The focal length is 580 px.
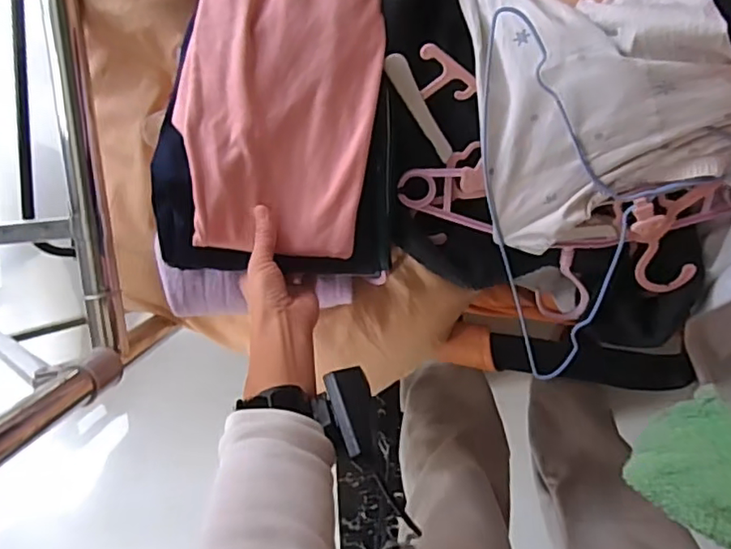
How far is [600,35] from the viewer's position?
1.589 feet

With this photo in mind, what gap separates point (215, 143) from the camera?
0.507 meters

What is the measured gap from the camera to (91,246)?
619 mm

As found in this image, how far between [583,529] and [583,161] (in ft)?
1.750

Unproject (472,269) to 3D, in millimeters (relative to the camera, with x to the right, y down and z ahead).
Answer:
(110, -6, 596)

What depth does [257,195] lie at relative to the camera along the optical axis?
0.526 metres

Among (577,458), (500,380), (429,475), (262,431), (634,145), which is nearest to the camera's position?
(262,431)

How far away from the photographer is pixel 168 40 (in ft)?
1.969

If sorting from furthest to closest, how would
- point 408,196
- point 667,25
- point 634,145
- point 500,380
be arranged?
point 500,380
point 408,196
point 634,145
point 667,25

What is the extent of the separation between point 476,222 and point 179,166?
0.294m

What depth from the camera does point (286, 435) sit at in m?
0.396

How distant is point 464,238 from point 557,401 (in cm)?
54.6

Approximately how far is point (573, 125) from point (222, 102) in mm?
315

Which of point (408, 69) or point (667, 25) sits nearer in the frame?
point (667, 25)

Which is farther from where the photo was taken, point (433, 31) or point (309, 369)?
point (433, 31)

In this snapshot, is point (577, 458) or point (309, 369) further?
point (577, 458)

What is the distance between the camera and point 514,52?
20.40 inches

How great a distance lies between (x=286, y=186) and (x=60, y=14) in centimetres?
31.2

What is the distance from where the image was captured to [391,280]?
642 millimetres

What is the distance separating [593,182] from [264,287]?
1.033 feet

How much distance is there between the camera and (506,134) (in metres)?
0.536

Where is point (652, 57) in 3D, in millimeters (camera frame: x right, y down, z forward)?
(241, -183, 475)

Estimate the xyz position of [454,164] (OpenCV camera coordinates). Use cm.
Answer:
(8.9, -11.1, 57.2)
